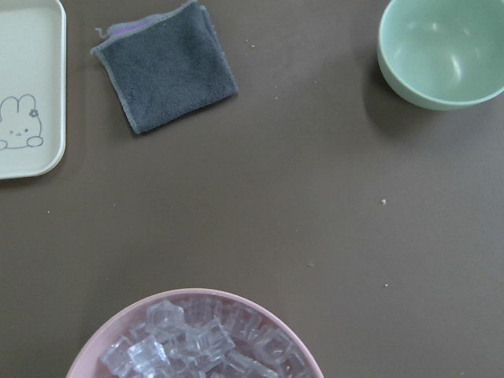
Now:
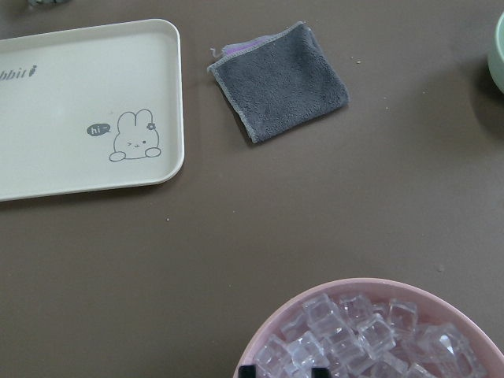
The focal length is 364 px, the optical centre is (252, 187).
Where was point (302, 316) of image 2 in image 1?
[146, 320]
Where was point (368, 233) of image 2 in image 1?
[245, 228]
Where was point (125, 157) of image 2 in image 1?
[7, 147]
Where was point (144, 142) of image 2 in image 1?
[26, 130]
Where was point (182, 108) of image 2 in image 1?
[63, 95]
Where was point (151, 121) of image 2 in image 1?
[34, 108]
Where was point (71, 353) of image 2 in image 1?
out of view
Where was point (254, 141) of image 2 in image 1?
[137, 132]
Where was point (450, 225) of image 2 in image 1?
[324, 221]
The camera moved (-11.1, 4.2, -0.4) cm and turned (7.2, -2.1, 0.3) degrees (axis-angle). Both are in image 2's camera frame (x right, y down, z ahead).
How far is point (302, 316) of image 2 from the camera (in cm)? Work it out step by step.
Same point in image 1: (146, 320)
Lens distortion: small
Without the rotation = (146, 320) rotated by (-7.2, 2.1, -0.3) degrees = (156, 373)
Parallax in x = 156 − 302 = -146 px
Pixels from centre = 156 − 252 = -96 px
Depth = (focal length × move right − pixels from centre × move ahead) / parallax = (364 × (-11.1) − (-96) × (-0.4)) / (-146) = (-4040.4 − 38.4) / (-146) = -4078.8 / (-146) = 27.9 cm
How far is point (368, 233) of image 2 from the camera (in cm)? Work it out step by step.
Same point in image 1: (245, 228)
Lens distortion: small
Without the rotation = (245, 228) rotated by (-7.2, 2.1, -0.3) degrees = (259, 275)
Parallax in x = 259 − 368 = -109 px
Pixels from centre = 259 − 252 = 7 px
Depth = (focal length × move right − pixels from centre × move ahead) / parallax = (364 × (-11.1) − 7 × (-0.4)) / (-109) = (-4040.4 − (-2.8)) / (-109) = -4037.6 / (-109) = 37.0 cm
